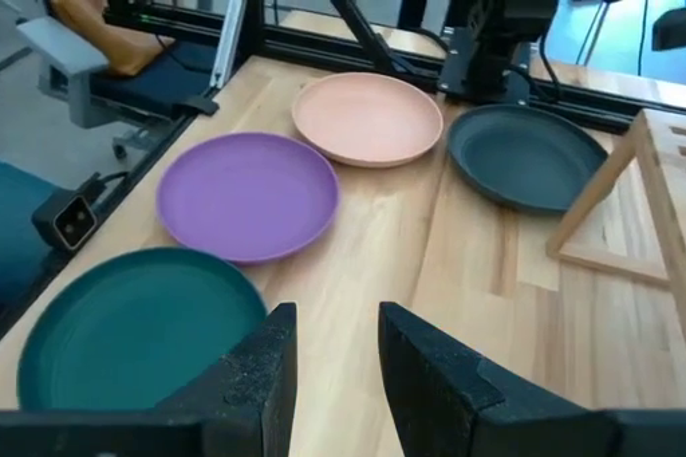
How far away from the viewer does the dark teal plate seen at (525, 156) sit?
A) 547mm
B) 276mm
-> A
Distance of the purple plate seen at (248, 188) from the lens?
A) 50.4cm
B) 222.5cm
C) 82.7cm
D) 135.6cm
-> A
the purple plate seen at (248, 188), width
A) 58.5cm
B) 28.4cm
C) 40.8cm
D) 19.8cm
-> D
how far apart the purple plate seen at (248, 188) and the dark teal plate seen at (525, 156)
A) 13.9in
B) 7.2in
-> A
